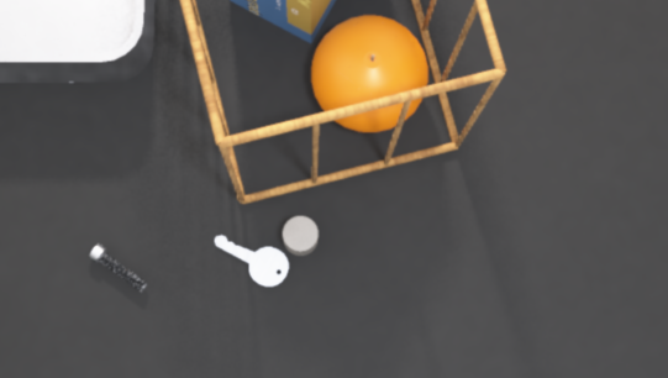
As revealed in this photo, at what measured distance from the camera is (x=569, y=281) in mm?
874

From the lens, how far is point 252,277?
867mm

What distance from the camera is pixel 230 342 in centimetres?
86.2

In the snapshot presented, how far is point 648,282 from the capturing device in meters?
0.88

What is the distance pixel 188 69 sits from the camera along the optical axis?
0.89 m

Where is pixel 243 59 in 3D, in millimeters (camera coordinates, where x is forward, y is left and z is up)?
(895, 67, 95)

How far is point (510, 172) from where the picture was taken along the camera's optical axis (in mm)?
886

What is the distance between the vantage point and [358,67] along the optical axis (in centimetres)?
81.9

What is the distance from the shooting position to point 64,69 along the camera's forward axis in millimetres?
854

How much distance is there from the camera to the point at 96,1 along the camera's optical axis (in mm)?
897
